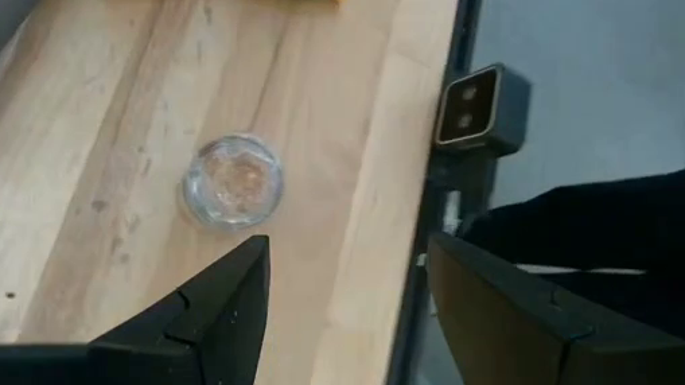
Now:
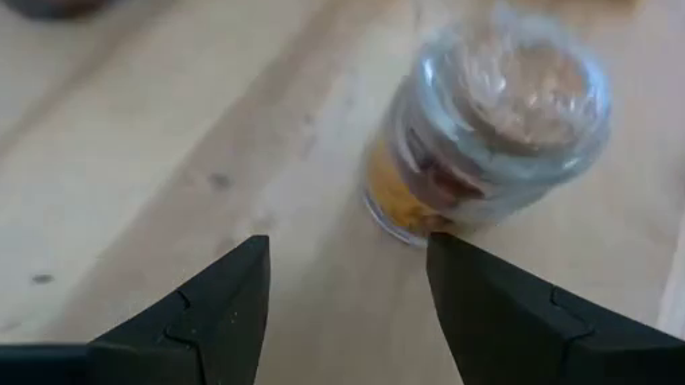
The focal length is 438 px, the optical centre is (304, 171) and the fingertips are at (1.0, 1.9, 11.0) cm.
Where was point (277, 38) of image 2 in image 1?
[106, 89]
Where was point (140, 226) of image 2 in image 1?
[59, 247]
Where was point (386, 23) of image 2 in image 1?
[178, 61]
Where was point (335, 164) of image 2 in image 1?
[168, 175]
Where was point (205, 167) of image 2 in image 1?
[86, 197]
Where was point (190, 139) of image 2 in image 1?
[70, 182]
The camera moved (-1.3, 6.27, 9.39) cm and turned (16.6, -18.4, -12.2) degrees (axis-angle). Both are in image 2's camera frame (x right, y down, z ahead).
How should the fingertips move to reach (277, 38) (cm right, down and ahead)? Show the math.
In image 1: (106, 89)
Lens distortion: small
Without the rotation = (106, 89) rotated by (-16.6, 18.4, 12.2) degrees = (267, 197)
Parallax in y = 197 - 38 = 159 px
Pixels from centre = 197 - 171 = 26 px
Depth = (focal length * move down - pixels from centre * move ahead) / parallax = (438 * 6.27 - 26 * 9.39) / 159 = (2746.26 - 244.14) / 159 = 2502.12 / 159 = 15.7 cm
Right of the camera = (x - centre x) * depth / focal length = (277 - 304) * 15.7 / 438 = -1.0 cm
Down from the camera = (y - centre y) * depth / focal length = (38 - 171) * 15.7 / 438 = -4.8 cm
From the fingertips = (right, down, depth) - fingertips = (-1.0, -4.8, 15.7) - (1.0, 1.9, 11.0) = (-2.0, -6.7, 4.7) cm
Between the fingers? no
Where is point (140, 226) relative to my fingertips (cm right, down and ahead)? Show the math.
In image 1: (59, 247)
Lens distortion: small
Without the rotation = (59, 247) rotated by (-16.6, 18.4, 12.2) degrees = (186, 331)
Parallax in y = 331 - 226 = 105 px
Pixels from centre = 331 - 171 = 160 px
Depth = (focal length * move down - pixels from centre * move ahead) / parallax = (438 * 6.27 - 160 * 9.39) / 105 = (2746.26 - 1502.4) / 105 = 1243.86 / 105 = 11.8 cm
Right of the camera = (x - centre x) * depth / focal length = (140 - 304) * 11.8 / 438 = -4.4 cm
Down from the camera = (y - centre y) * depth / focal length = (226 - 171) * 11.8 / 438 = 1.5 cm
From the fingertips = (right, down, depth) - fingertips = (-4.4, 1.5, 11.8) - (1.0, 1.9, 11.0) = (-5.4, -0.4, 0.8) cm
Between the fingers? no
